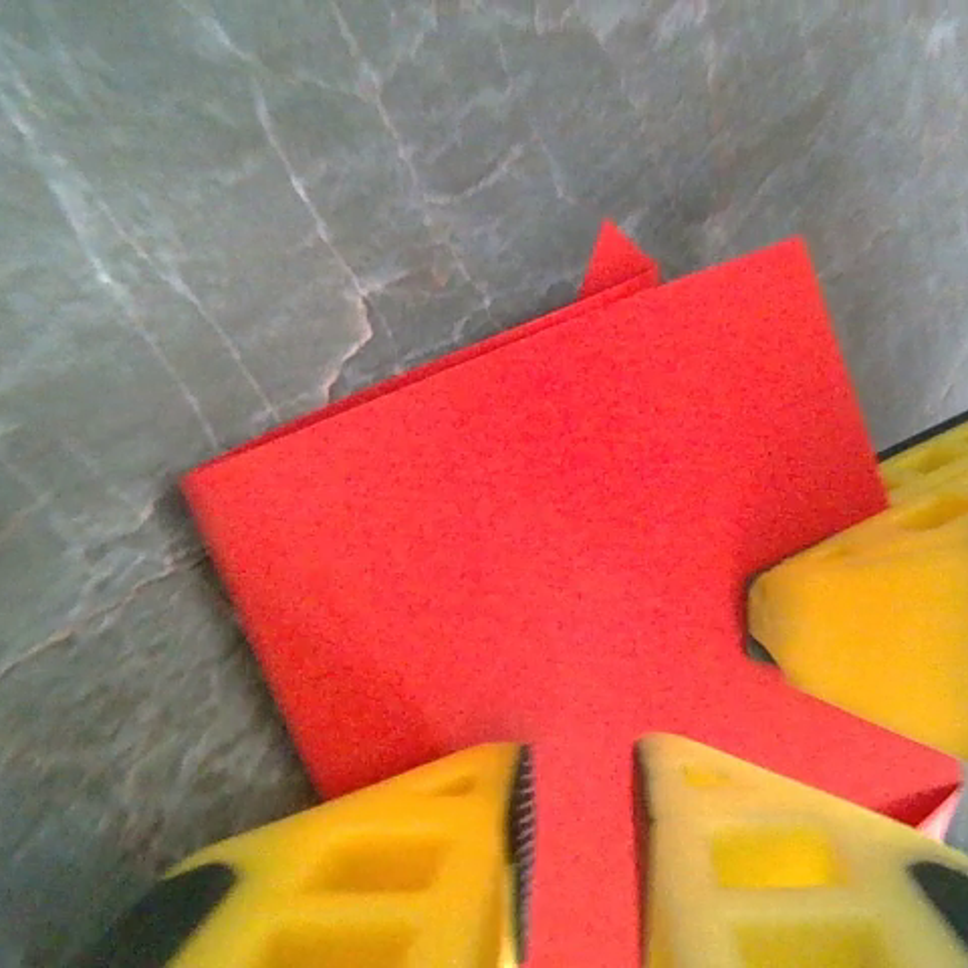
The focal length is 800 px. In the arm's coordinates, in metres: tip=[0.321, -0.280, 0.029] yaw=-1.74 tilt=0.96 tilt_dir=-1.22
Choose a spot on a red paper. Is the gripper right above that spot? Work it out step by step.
Red paper: at (507, 545)
Spot straight below the gripper: (536, 763)
Error right in the picture ~ -0.004 m
Error up in the picture ~ 0.028 m
Picture right, in the arm's axes = (cos(yaw), sin(yaw)) = (cos(-1.74), sin(-1.74)) = (-0.168, -0.986)
Picture up, in the arm's axes = (-sin(yaw), cos(yaw)) = (0.986, -0.168)
Move = error right * picture right + error up * picture up = -0.004 * (-0.168, -0.986) + 0.028 * (0.986, -0.168) = (0.028, -0.001) m
Goal = tip + move = (0.321, -0.280) + (0.028, -0.001) = (0.349, -0.281) m
Distance to move = sqrt(0.028**2 + (-0.001)**2) = 0.028 m
Lined up (within 0.02 m)? 0.028 >= 0.02, so no
